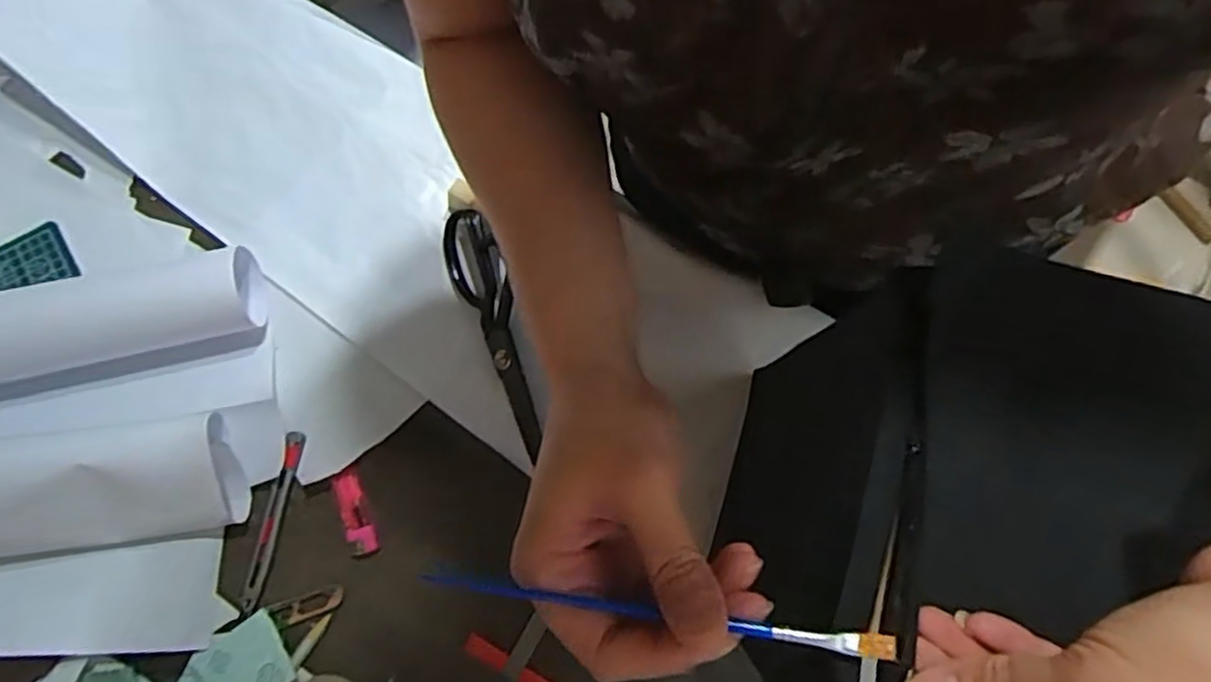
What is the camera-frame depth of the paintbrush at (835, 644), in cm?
24.4
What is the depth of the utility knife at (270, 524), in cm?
57.3
